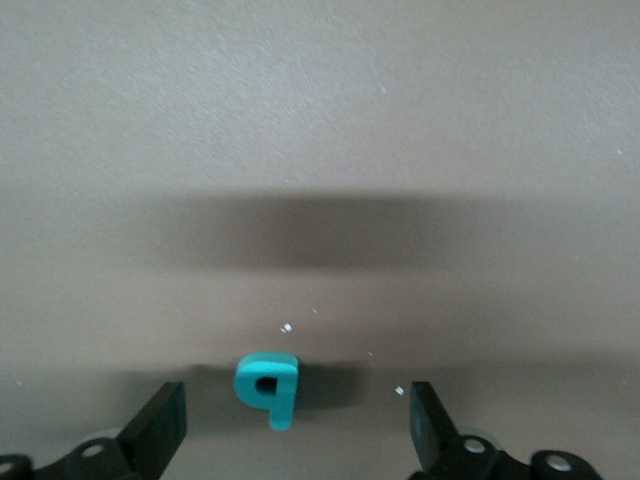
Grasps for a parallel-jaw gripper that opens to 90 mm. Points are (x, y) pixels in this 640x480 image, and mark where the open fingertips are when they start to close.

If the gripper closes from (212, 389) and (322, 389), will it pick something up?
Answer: Yes

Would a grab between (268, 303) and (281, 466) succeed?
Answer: Yes

